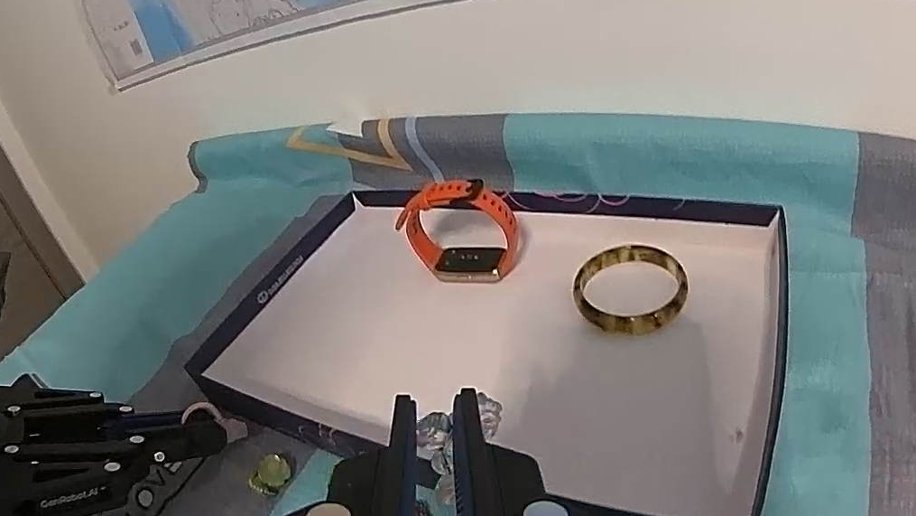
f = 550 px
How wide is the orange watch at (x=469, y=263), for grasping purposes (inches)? approx. 2.7 in
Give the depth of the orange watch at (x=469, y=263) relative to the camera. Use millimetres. approx. 331 mm
